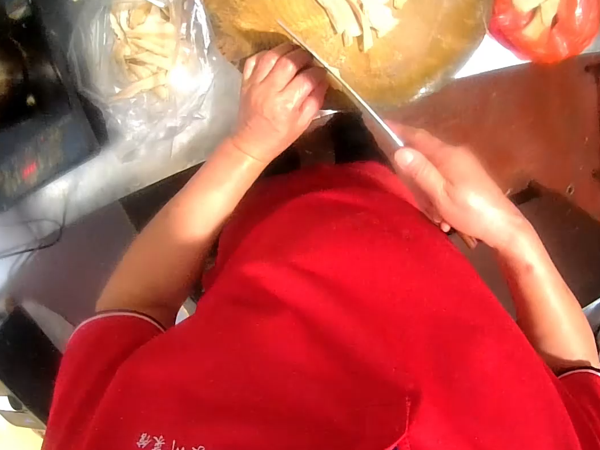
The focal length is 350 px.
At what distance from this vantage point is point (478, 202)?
0.287 metres

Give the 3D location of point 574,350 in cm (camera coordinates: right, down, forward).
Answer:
(29.9, 13.0, 27.4)

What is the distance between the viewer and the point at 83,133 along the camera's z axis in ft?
1.507

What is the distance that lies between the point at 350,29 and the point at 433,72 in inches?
4.67

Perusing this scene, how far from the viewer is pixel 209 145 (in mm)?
522

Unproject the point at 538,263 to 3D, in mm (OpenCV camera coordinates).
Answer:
(232, 35, 284)

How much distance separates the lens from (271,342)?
227 millimetres

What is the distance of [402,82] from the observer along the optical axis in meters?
0.405

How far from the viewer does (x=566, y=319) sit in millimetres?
278

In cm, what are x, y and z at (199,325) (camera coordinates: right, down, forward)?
(-7.6, 7.5, 25.1)

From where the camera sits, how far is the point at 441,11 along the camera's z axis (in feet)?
1.192

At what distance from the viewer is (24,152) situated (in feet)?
1.510

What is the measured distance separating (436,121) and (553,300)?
47.77 inches

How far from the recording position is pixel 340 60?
0.393 meters

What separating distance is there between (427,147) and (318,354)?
0.212 metres
